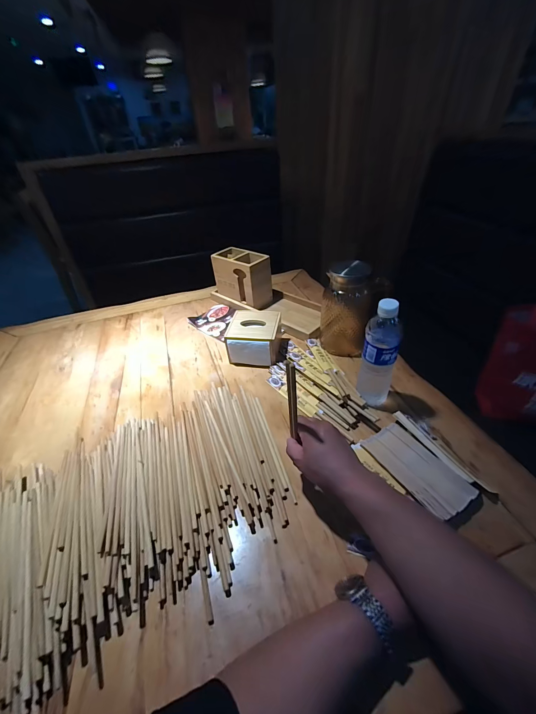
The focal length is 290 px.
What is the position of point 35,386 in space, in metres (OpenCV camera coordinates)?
(-0.561, 0.071, 0.697)

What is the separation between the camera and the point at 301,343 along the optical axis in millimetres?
783

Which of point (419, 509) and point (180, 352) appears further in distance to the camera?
point (180, 352)

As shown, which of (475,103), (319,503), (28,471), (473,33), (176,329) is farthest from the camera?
(475,103)

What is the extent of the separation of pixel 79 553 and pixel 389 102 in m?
1.835

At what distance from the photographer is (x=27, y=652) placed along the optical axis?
32.2cm

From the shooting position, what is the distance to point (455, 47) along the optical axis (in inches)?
48.04

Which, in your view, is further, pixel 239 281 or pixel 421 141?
pixel 421 141

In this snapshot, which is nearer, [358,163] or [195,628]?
[195,628]

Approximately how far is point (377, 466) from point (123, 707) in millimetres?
417

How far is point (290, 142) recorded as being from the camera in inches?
60.34

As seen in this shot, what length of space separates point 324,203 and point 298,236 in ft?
1.078

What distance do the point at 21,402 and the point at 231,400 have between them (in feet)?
1.600

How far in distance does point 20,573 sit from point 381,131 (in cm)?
186.2

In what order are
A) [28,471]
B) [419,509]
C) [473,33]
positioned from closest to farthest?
[419,509], [28,471], [473,33]

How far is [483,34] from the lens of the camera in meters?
1.208

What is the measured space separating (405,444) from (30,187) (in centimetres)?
182.2

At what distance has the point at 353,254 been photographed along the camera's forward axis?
1.669 metres

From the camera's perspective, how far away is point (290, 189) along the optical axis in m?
1.701

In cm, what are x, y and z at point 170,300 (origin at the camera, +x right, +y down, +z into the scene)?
(-34.3, -19.8, 101.8)

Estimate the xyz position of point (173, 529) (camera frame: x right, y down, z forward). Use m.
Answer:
(-0.135, 0.246, 0.410)

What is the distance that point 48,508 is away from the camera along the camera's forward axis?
0.436 metres

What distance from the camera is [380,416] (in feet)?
1.891
